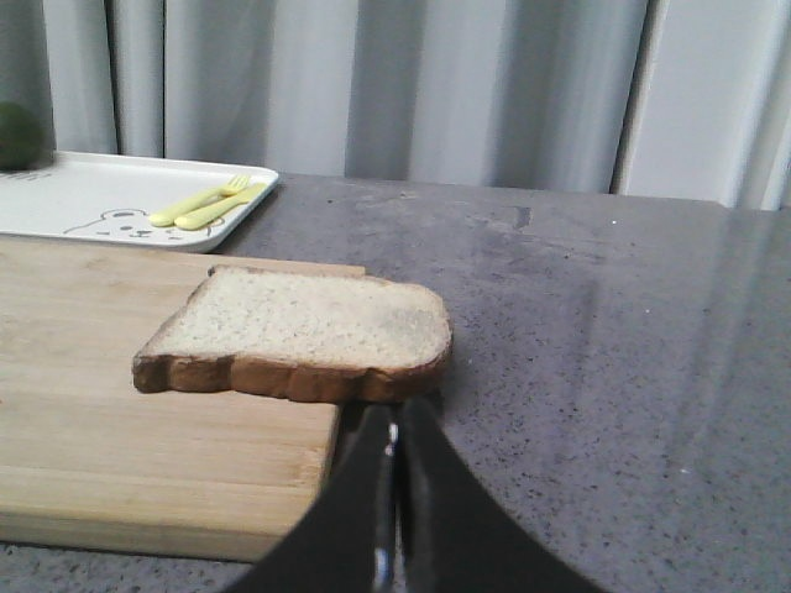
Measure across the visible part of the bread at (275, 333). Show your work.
Real size ≈ 13.7 cm
Edge pixels: (159, 327), (450, 344)
Size in the image = √((450 - 159)² + (344 - 327)²) = 291 px
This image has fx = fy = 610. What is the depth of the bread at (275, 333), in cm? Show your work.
Distance from the camera = focal length · real size / size in the image = 610 · 13.7 / 291 = 28.7 cm
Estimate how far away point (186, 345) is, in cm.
27.2
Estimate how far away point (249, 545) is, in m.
0.20
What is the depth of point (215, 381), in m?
0.27
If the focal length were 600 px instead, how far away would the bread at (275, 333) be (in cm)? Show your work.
Distance from the camera = focal length · real size / size in the image = 600 · 13.7 / 291 = 28.2 cm
